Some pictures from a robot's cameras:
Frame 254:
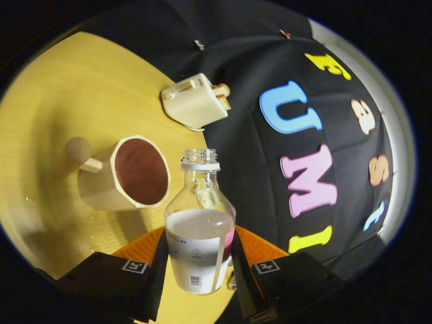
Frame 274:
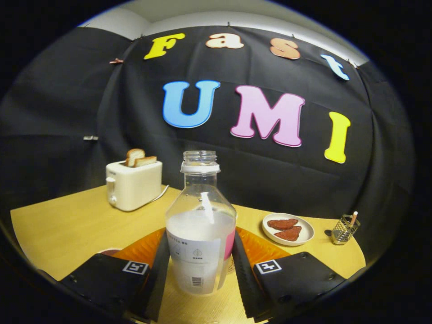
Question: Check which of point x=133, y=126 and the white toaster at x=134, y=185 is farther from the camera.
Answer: point x=133, y=126

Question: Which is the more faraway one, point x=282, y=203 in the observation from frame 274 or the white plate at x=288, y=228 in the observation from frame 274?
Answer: point x=282, y=203 in the observation from frame 274

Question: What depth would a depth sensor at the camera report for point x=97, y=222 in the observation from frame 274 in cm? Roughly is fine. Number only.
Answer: 29

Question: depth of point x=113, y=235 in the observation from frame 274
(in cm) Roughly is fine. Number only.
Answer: 27

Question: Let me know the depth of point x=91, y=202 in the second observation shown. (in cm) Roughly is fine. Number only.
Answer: 39

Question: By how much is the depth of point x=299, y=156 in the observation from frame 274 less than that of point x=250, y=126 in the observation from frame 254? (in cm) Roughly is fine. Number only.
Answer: 10

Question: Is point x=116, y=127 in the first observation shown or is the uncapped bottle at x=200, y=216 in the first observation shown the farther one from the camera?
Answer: point x=116, y=127 in the first observation shown

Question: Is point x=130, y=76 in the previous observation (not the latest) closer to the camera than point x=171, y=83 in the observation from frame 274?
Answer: yes

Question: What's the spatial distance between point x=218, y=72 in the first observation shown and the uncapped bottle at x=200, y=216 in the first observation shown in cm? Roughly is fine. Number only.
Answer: 100

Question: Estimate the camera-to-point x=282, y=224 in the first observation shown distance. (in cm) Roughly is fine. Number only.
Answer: 66

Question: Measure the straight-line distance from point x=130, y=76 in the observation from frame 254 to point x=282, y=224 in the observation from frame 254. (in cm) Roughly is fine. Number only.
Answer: 98

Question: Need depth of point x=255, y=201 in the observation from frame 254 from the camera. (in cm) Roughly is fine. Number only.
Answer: 71

